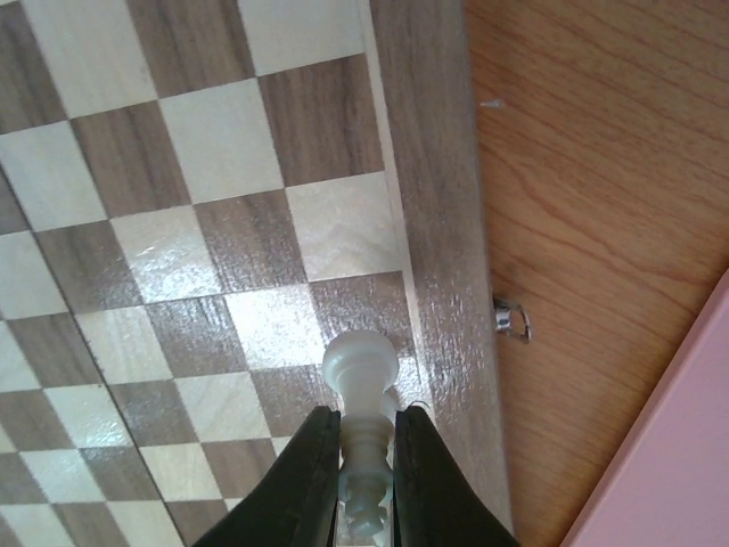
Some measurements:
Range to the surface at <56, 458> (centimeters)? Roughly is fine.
about 19 cm
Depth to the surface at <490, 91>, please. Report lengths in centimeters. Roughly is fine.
about 14 cm
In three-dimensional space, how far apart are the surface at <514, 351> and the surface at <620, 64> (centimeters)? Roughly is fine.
about 10 cm
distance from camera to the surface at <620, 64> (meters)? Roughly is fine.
about 0.13 m
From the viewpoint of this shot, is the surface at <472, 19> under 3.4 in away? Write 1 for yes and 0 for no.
0
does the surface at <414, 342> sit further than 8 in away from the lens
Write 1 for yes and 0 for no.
0
